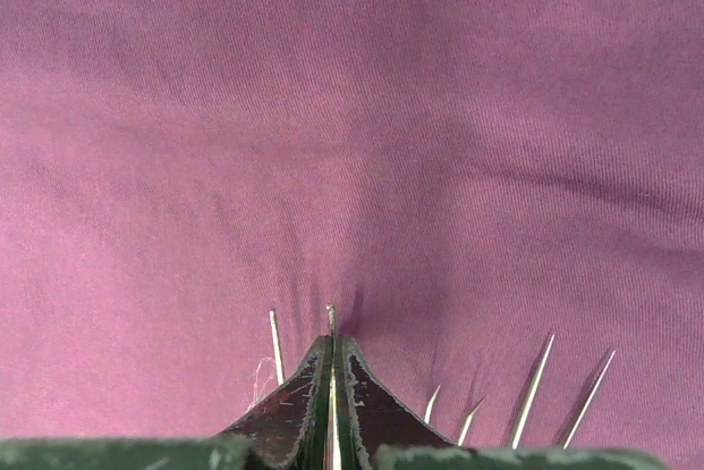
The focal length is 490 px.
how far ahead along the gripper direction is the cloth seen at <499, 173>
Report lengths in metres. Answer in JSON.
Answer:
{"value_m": 0.021}
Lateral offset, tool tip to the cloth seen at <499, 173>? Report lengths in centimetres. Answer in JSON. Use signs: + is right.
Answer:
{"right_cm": 4.3}
